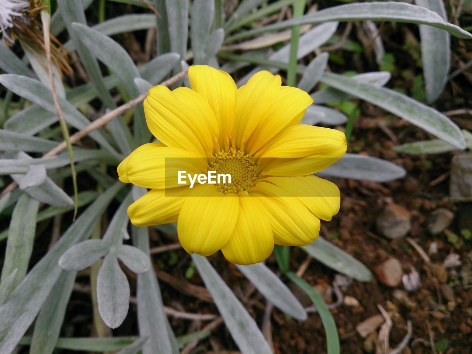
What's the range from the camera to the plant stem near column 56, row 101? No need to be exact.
Estimated at 0.17 meters.

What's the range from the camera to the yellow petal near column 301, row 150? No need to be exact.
Estimated at 0.16 meters.

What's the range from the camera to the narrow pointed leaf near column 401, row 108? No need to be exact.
Estimated at 0.22 meters.

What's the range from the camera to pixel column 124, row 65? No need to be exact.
Estimated at 0.20 meters.

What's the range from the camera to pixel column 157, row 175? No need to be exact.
Estimated at 0.15 meters.

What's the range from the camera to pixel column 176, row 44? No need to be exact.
Estimated at 0.21 meters.

